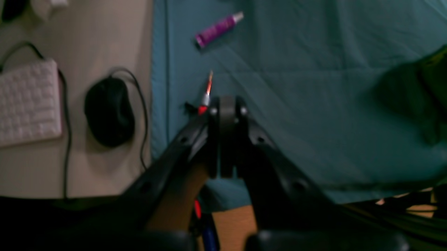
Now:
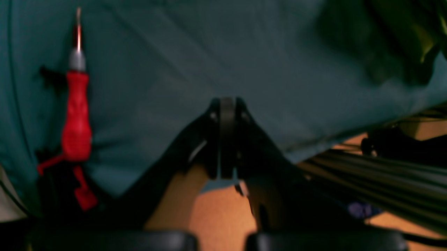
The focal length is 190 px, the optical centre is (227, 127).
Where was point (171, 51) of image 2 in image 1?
[261, 100]
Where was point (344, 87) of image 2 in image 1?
[398, 144]
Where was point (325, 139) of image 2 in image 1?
[380, 187]
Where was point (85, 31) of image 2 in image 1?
[212, 84]
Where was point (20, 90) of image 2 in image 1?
[171, 112]
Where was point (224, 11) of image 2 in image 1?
[300, 78]
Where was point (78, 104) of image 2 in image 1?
hidden
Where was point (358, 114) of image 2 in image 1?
[412, 169]
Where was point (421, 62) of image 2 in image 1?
out of view
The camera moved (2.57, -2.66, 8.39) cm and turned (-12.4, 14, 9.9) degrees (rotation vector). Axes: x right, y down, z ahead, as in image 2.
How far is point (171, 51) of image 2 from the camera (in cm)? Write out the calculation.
In image 1: (261, 100)
Lens distortion: small
With the camera's turn undone = (261, 100) rotated by (12.4, -14, -9.9) degrees = (206, 55)
Parallax in x = 206 - 171 = 35 px
Pixels from centre = 206 - 227 = -21 px
Depth = (focal length * move right - pixels from centre * move ahead) / parallax = (190 * 2.57 - (-21) * 8.39) / 35 = (488.3 - (-176.19)) / 35 = 664.49 / 35 = 19.0 cm
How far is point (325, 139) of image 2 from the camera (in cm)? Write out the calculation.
In image 1: (380, 187)
Lens distortion: small
With the camera's turn undone = (380, 187) rotated by (12.4, -14, -9.9) degrees = (315, 120)
Parallax in y = 120 - 139 = -19 px
Pixels from centre = 120 - 127 = -7 px
Depth = (focal length * move down - pixels from centre * move ahead) / parallax = (190 * (-2.66) - (-7) * 8.39) / (-19) = (-505.4 - (-58.73)) / (-19) = -446.67 / (-19) = 23.5 cm
